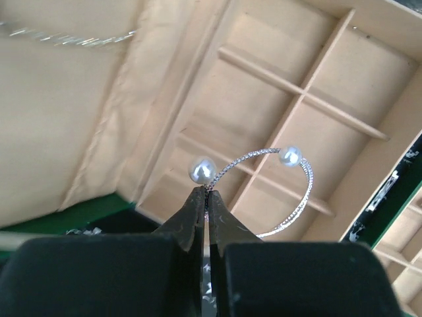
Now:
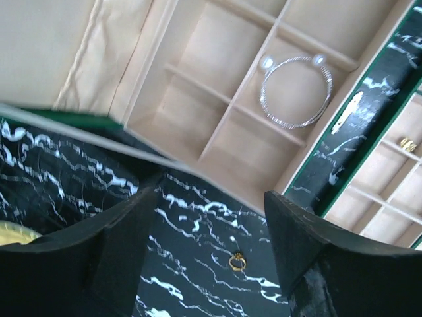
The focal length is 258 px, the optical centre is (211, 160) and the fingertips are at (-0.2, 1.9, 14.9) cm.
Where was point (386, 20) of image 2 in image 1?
[403, 94]
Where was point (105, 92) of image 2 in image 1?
[113, 173]
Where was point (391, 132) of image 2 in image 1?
[415, 197]
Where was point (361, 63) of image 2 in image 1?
[392, 137]
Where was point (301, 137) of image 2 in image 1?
[328, 207]
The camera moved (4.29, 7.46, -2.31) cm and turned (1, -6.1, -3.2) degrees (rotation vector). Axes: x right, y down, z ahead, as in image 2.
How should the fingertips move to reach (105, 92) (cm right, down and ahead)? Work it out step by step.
In image 1: (113, 173)
Lens distortion: small
Without the rotation = (113, 173) rotated by (-1, 6.1, 3.2) degrees = (143, 172)
Shift in y = 172 - 92 = 80 px
Pixels from centre = 172 - 160 = 12 px
Depth = (focal length * move down - pixels from centre * move ahead) / shift = (258 * 7.46 - 12 * (-2.31)) / 80 = (1924.68 - (-27.72)) / 80 = 1952.4 / 80 = 24.4 cm
Right of the camera ≈ -10.2 cm
Down from the camera ≈ -6.6 cm
Offset = (right, down, depth) - fingertips = (-10.2, -6.6, 24.4) - (-0.2, 1.9, 14.9) = (-10.0, -8.5, 9.5) cm
Would closing now pinch that exact spot? no
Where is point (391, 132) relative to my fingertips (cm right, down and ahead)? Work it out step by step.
In image 1: (415, 197)
Lens distortion: small
Without the rotation = (415, 197) rotated by (-1, 6.1, 3.2) degrees = (462, 219)
Shift in y = 219 - 132 = 87 px
Pixels from centre = 219 - 160 = 59 px
Depth = (focal length * move down - pixels from centre * move ahead) / shift = (258 * 7.46 - 59 * (-2.31)) / 87 = (1924.68 - (-136.29)) / 87 = 2060.97 / 87 = 23.7 cm
Right of the camera ≈ 16.8 cm
Down from the camera ≈ -2.6 cm
Offset = (right, down, depth) - fingertips = (16.8, -2.6, 23.7) - (-0.2, 1.9, 14.9) = (17.0, -4.5, 8.8) cm
Would closing now pinch that exact spot? no
